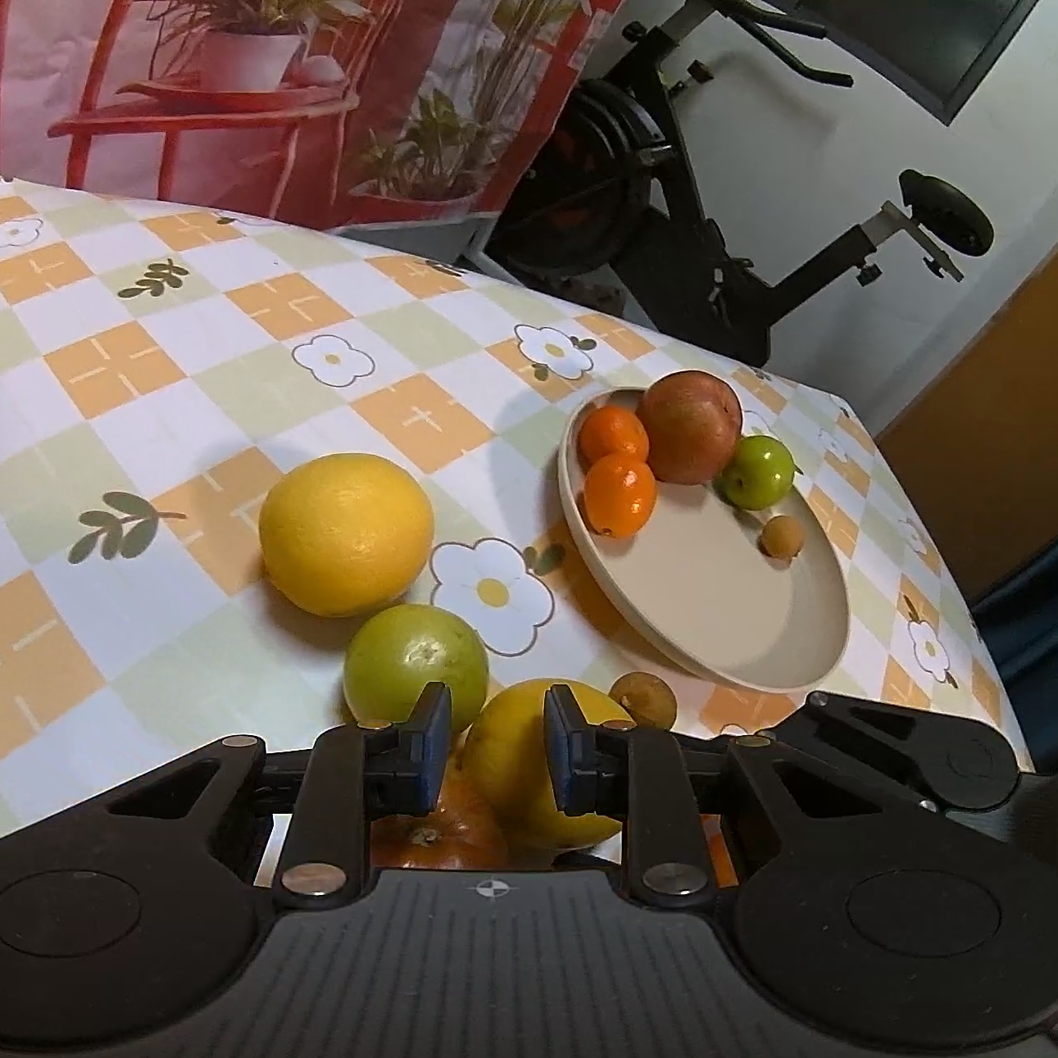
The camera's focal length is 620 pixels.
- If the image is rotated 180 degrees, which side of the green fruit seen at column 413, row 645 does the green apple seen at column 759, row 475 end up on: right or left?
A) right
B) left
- B
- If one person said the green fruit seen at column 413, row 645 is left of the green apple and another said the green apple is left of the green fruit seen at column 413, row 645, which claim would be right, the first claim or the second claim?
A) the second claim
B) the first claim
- B
